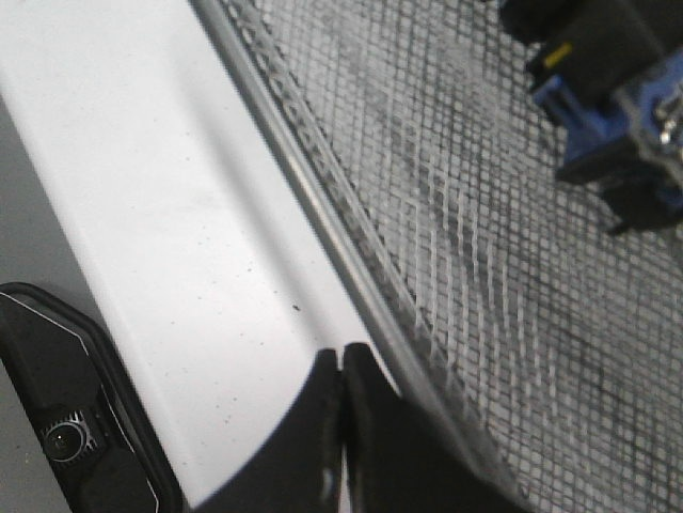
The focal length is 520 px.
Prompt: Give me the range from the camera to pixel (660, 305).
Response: It's roughly 7.9 in from the lens.

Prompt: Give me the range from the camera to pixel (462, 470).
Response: It's roughly 2.6 in from the lens.

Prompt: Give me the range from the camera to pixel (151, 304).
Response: It's roughly 7.4 in from the lens.

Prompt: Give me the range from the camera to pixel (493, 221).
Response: It's roughly 7.9 in from the lens.

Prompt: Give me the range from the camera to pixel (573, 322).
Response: It's roughly 7.7 in from the lens.

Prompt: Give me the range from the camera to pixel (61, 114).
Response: It's roughly 7.9 in from the lens.

